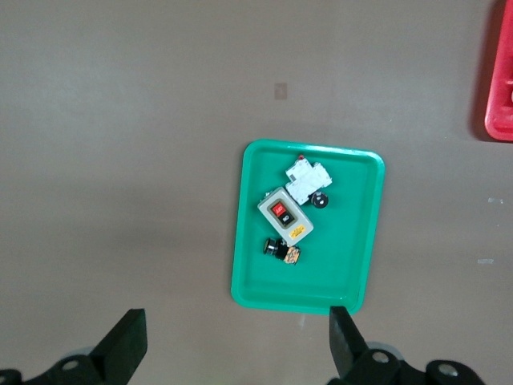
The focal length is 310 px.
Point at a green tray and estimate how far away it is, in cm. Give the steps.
Location: (330, 273)
Edge pixels: (298, 311), (316, 145)
Size in pixels = √((316 − 298)² + (311 − 145)²) = 167 px
Actual size ≈ 33.0 cm
Distance from the camera = focal length × actual size / size in pixels = 310 × 33.0 / 167 = 61.3 cm
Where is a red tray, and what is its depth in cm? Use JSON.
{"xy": [499, 110], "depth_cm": 57.6}
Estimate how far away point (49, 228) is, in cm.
61.9
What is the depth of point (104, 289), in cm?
64.1
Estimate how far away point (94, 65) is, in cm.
56.5
